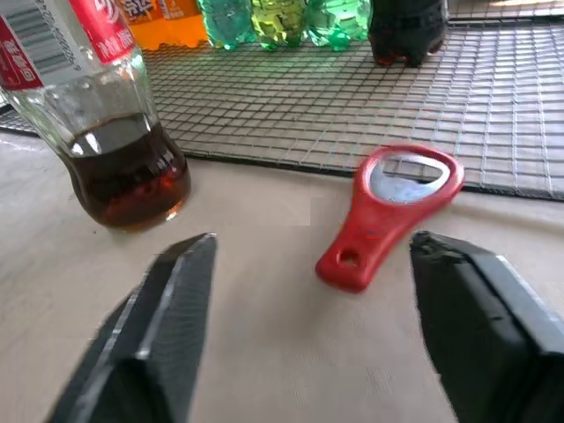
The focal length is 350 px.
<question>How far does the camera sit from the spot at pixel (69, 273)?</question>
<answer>17.0 centimeters</answer>
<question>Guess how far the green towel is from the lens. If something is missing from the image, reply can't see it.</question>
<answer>can't see it</answer>
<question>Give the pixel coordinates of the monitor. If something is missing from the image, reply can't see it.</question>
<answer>can't see it</answer>
